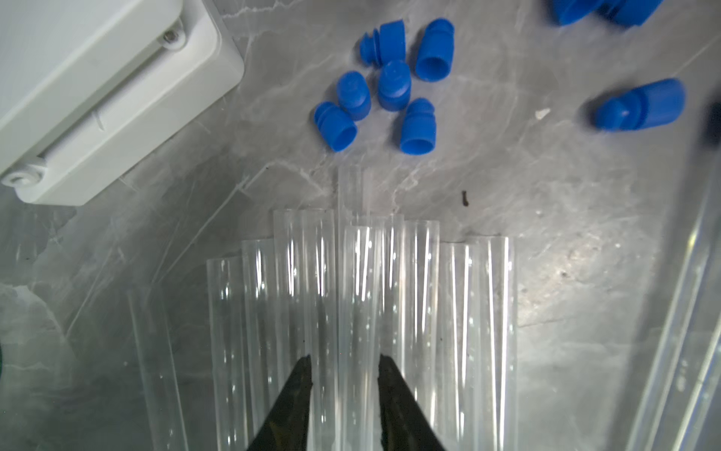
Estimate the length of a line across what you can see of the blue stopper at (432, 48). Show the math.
True size ≈ 1.4 cm
Opposite edges: (420, 46), (453, 53)
Size in the image = √((453 - 420)² + (53 - 46)²) = 34 px
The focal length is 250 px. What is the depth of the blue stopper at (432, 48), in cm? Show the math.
Distance = focal length · true size / size in the image = 250 · 1.4 / 34 = 10.3 cm
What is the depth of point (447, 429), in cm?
11.7
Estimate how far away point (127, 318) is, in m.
0.153
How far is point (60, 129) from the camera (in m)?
0.122
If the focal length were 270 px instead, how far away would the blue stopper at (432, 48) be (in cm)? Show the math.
Distance = focal length · true size / size in the image = 270 · 1.4 / 34 = 11.1 cm
